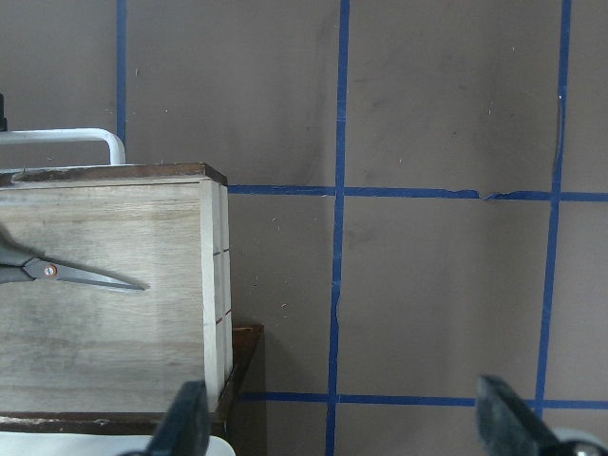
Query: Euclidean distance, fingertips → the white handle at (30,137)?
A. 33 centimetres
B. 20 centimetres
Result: A.
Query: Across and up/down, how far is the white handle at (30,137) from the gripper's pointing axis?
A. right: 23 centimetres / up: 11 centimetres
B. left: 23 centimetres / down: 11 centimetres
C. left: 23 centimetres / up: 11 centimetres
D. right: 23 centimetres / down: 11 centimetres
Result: C.
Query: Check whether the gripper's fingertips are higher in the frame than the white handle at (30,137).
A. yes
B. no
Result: B.
